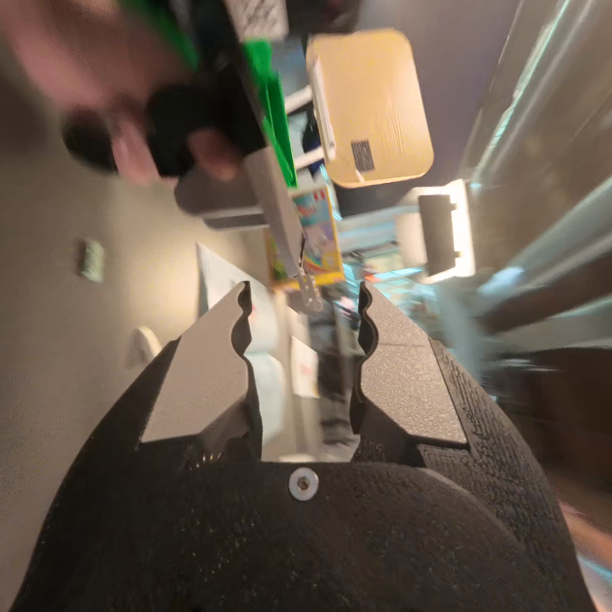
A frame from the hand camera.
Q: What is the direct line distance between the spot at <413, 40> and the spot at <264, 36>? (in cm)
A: Approx. 160.4 centimeters.
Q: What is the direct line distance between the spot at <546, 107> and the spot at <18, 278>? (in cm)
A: Approx. 441.1 centimeters.
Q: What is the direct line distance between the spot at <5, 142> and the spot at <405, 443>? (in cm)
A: Approx. 22.9 centimeters.
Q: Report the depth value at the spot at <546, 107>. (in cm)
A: Approx. 280.3 centimeters.
